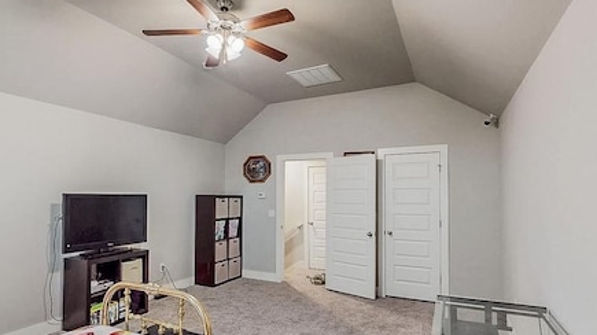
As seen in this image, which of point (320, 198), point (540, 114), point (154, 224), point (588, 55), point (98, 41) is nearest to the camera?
point (588, 55)

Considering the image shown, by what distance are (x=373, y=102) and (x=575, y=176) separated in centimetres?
350

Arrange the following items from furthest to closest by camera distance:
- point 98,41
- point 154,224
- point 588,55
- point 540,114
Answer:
point 154,224, point 98,41, point 540,114, point 588,55

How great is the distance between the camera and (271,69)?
4113mm

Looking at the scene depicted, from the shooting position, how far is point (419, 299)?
4432mm

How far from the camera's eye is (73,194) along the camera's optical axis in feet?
11.2

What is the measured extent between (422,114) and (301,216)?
3272mm

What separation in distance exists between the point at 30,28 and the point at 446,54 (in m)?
3.47

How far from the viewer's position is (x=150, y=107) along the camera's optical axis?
4.28m

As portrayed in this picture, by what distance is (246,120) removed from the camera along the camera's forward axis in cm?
573

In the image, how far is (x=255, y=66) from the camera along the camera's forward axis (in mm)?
4055

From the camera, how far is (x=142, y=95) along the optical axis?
4.02 metres

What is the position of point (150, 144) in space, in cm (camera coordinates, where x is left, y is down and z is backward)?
(207, -30, -463)

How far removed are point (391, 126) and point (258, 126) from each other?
222 centimetres

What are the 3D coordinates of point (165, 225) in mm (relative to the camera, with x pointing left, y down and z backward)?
(1957, 866, -4796)

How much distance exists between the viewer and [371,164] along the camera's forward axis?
468cm

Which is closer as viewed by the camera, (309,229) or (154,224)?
(154,224)

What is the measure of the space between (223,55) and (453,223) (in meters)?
3.47

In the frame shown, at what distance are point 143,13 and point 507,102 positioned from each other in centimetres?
345

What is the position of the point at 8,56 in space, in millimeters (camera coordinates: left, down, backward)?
(2457, -927, -2829)

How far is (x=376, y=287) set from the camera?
15.1 feet

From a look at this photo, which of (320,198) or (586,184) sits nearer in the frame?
(586,184)

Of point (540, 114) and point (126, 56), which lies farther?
point (126, 56)
